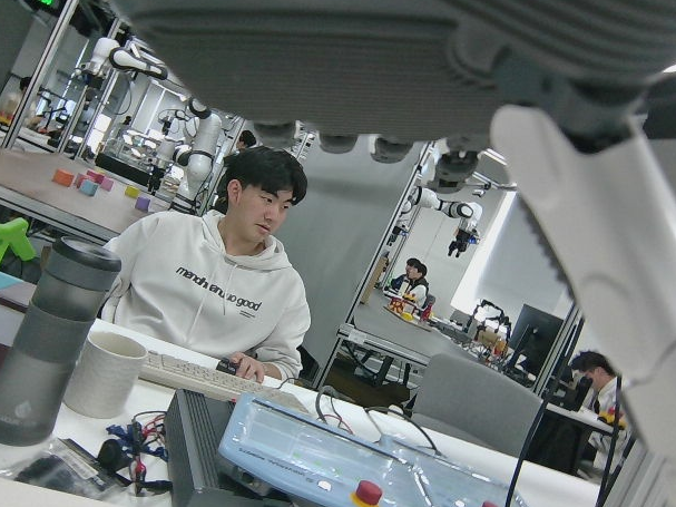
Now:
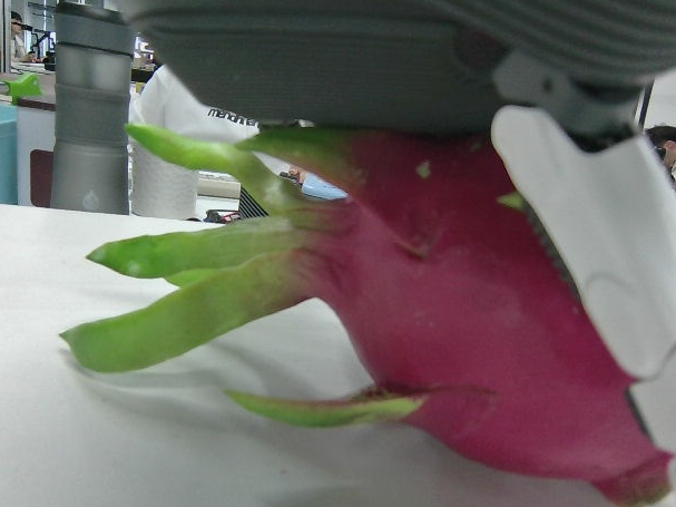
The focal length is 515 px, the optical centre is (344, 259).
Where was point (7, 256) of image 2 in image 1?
out of view
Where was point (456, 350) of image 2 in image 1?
out of view
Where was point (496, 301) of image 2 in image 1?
out of view
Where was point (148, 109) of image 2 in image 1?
[123, 252]
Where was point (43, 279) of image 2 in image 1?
out of view
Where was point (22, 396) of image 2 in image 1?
out of view
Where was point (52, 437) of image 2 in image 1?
out of view
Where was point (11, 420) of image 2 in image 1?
out of view
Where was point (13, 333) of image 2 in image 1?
out of view
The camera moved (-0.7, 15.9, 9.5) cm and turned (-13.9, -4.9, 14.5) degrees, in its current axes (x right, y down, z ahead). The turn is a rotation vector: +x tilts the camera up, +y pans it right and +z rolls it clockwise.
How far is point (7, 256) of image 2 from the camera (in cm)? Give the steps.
Same point in image 1: out of view, so can't triangulate
Estimated depth ≈ 26.8 cm
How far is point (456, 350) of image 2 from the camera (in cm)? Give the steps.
Same point in image 1: out of view, so can't triangulate
Estimated depth ≈ 11.6 cm
